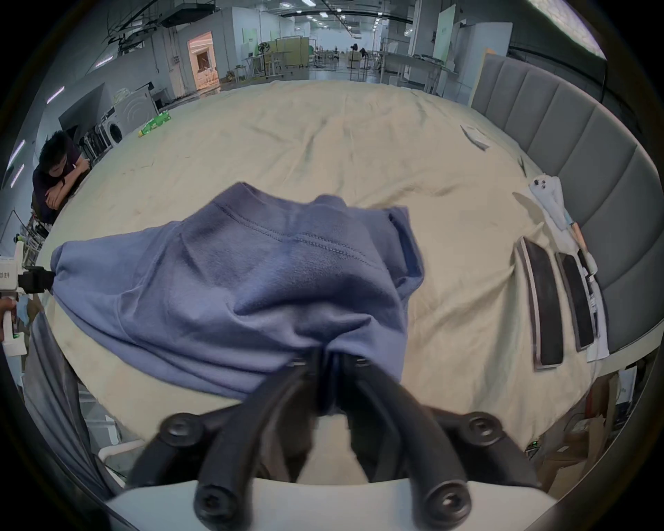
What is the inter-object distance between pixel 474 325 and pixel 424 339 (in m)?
0.05

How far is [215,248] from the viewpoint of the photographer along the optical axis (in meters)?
0.12

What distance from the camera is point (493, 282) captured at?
150 millimetres

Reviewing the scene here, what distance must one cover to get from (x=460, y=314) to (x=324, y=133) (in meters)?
0.30

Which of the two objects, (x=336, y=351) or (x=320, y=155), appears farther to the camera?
(x=320, y=155)

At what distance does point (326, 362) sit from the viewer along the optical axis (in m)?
0.09

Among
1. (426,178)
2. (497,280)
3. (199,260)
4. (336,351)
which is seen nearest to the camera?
(336,351)

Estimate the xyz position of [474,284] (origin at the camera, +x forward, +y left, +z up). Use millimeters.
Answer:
(149, -130, -17)

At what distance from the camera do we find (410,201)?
7.60 inches

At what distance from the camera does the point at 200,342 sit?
10.2cm

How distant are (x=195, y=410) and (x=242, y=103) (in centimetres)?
67.7

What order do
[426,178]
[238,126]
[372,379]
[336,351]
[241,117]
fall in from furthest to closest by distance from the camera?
[241,117], [238,126], [426,178], [336,351], [372,379]

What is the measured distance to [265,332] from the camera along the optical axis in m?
0.10

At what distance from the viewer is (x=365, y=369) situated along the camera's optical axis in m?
0.07

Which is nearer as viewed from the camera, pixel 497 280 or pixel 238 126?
pixel 497 280

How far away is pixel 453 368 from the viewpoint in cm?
11.6

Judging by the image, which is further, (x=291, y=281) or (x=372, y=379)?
(x=291, y=281)

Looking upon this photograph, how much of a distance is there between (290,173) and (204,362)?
0.21 meters

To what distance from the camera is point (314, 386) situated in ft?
0.25

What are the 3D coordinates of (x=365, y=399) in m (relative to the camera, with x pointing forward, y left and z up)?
(0.062, -0.013, -0.051)

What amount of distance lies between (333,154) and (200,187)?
18.0cm

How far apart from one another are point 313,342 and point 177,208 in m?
0.23

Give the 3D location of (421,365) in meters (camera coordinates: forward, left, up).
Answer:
(0.118, -0.063, -0.071)
